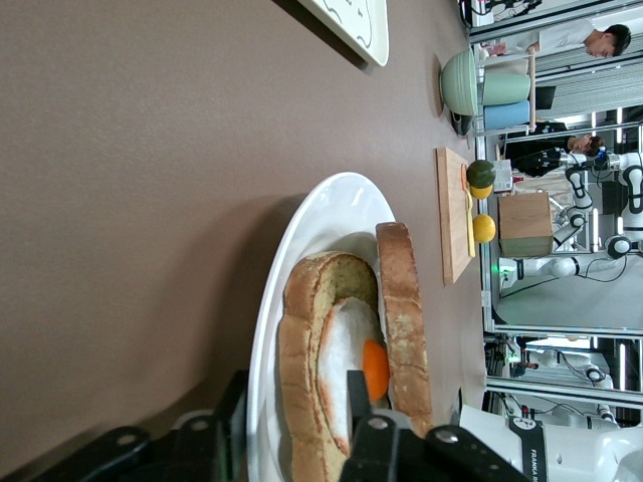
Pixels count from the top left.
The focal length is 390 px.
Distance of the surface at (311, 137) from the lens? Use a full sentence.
Relative to the camera, the surface at (311, 137) sits at a depth of 25.5 cm.
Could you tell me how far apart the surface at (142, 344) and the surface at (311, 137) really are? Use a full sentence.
The Euclidean distance from the surface at (142, 344) to the surface at (311, 137) measures 17.0 cm.
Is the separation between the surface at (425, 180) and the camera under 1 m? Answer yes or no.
yes
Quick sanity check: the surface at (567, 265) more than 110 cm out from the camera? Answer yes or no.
yes
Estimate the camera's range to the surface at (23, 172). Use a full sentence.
The depth of the surface at (23, 172) is 10.3 cm.
